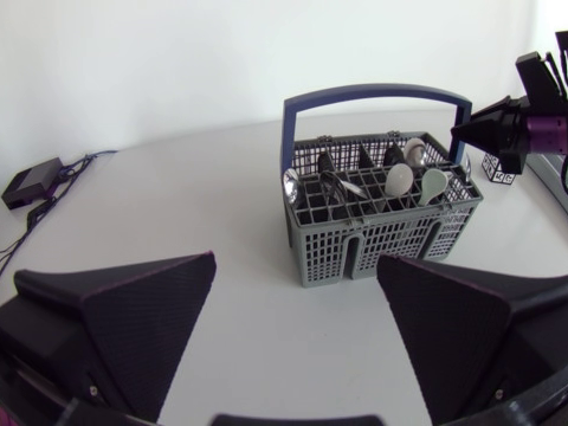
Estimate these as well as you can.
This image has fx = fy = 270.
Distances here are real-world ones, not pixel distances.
point-to-point distance pixel x=382, y=413–pixel x=152, y=38: 74.5 centimetres
point-to-point distance pixel x=213, y=227–pixel x=466, y=115: 38.5 centimetres
point-to-point distance pixel x=243, y=294–pixel x=481, y=18: 88.4 centimetres
pixel x=326, y=383 depth value: 24.1 centimetres
range to pixel x=466, y=115: 24.3 centimetres
pixel x=152, y=38 z-depth: 44.5 centimetres
